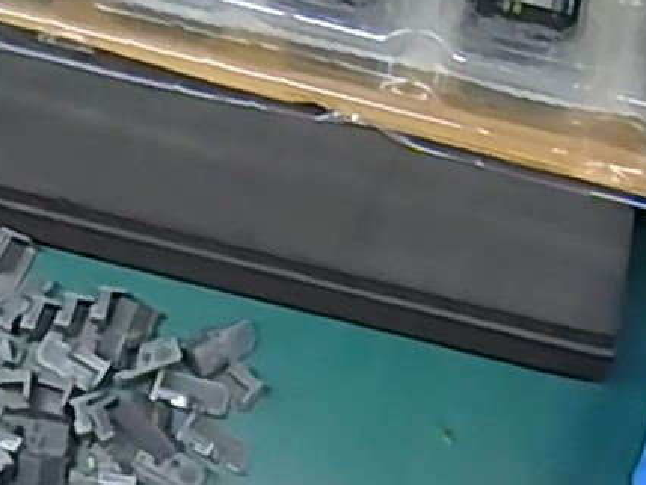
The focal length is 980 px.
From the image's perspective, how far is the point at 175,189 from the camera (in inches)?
11.93

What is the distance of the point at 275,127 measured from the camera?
315mm

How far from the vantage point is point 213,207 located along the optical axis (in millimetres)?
300

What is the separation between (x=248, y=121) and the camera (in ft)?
1.036

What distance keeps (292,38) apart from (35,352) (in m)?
0.125

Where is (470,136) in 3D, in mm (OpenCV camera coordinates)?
(46, -33, 301)

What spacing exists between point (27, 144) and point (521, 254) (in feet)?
0.509

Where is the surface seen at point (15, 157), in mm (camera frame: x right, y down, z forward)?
(-94, -26, 305)

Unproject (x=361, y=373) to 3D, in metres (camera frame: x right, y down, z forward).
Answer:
(0.012, 0.042, 0.316)

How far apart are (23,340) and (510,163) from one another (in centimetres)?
16.2

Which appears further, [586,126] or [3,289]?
[3,289]

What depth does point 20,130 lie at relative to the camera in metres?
0.309

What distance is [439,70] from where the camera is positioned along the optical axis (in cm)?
29.2

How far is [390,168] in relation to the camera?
0.306 metres

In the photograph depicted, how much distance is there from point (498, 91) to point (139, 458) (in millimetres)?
153

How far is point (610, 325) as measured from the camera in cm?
28.0

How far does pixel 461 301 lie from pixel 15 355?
0.139 metres

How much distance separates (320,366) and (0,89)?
0.135m

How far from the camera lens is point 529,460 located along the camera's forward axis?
30.8 centimetres
